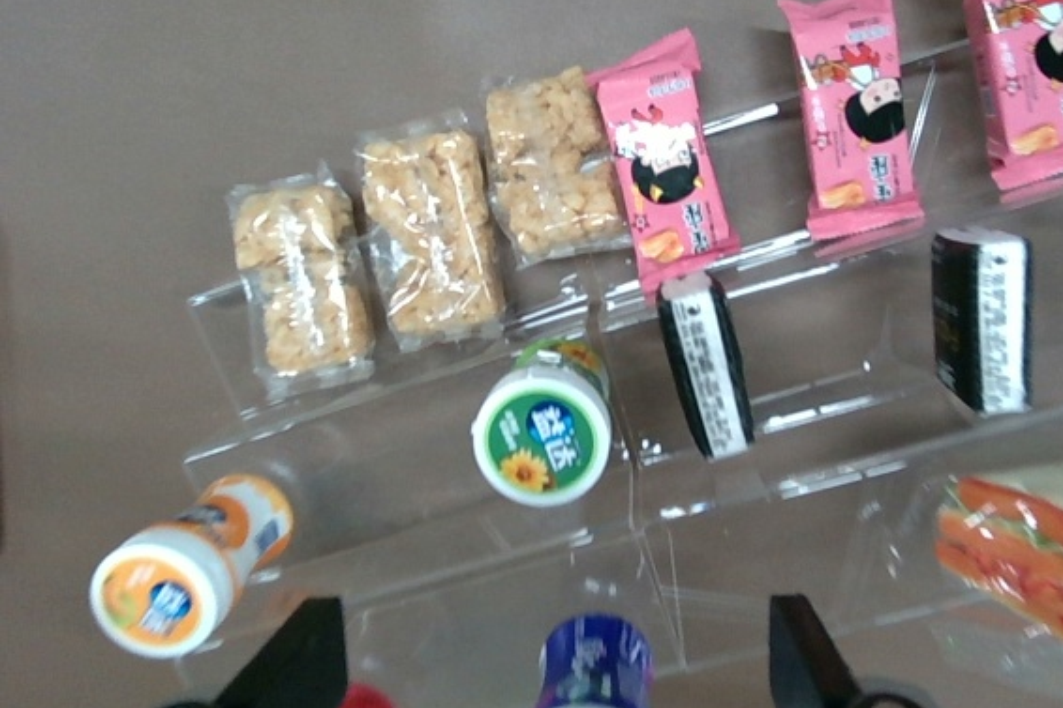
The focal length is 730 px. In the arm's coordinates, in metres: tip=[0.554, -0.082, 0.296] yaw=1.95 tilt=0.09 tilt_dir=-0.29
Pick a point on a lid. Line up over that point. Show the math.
Lid: at (539, 429)
Going straight down, the gripper lands at: (605, 420)
Offset right in the picture ≈ -0.026 m
Offset up in the picture ≈ -0.003 m
Picture right, in the arm's axes = (cos(yaw), sin(yaw)) = (cos(1.95), sin(1.95)) = (-0.370, 0.929)
Picture up, in the arm's axes = (-sin(yaw), cos(yaw)) = (-0.929, -0.370)
Move = offset right · picture right + offset up · picture up = -0.026 · (-0.370, 0.929) + (-0.003) · (-0.929, -0.370) = (0.012, -0.023) m
New position = tip + move = (0.554, -0.082) + (0.012, -0.023) = (0.566, -0.105) m
Length of the move = √(0.012² + (-0.023)²) = 0.026 m
Lined up to begin with (within 0.02 m)? 0.026 ≥ 0.02, so no
